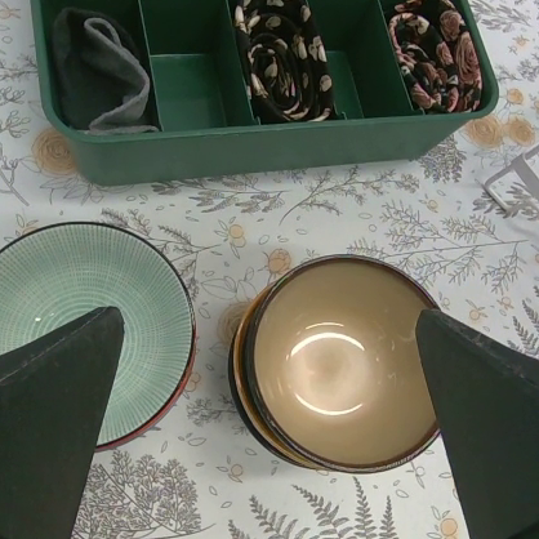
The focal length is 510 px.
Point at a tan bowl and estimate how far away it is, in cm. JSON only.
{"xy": [337, 383], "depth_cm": 30.4}
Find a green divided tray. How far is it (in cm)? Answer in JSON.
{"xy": [178, 4], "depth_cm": 34.8}
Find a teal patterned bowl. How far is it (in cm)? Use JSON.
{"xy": [67, 268], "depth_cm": 27.6}
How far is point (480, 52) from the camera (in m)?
0.37
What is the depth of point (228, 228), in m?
0.37
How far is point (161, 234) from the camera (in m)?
0.36
